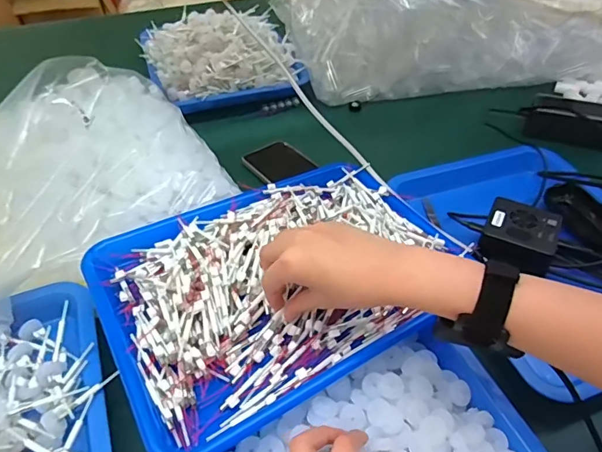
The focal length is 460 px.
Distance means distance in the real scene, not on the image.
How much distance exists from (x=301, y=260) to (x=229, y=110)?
0.49m

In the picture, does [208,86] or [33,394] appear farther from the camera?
[208,86]

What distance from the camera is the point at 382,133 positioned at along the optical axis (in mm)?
808

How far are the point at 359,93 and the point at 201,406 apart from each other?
586 mm

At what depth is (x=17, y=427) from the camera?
15.18 inches

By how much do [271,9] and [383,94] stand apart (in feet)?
1.27

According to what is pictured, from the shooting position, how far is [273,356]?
400mm

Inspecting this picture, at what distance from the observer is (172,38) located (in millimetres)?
834

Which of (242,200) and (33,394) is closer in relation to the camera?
(33,394)

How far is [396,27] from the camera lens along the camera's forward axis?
77.0 centimetres

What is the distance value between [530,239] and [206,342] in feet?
1.15

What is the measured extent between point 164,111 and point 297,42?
14.54 inches

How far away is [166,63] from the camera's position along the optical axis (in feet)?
2.60

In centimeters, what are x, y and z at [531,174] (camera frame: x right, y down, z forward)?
(30.3, -6.8, 58.9)

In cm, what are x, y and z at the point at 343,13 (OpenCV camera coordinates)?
(7.3, -36.7, 79.3)

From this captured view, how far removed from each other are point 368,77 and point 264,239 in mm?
438

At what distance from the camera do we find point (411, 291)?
1.071 feet

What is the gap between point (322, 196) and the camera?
0.55m

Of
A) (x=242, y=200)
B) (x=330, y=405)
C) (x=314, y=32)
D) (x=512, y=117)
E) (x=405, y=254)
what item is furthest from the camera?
(x=314, y=32)

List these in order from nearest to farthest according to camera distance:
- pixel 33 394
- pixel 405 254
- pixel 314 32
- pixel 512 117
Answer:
pixel 405 254 → pixel 33 394 → pixel 512 117 → pixel 314 32

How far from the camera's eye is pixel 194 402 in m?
0.37

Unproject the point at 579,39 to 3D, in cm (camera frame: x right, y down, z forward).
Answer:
(49.1, -32.9, 78.9)

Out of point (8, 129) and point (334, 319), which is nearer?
point (334, 319)
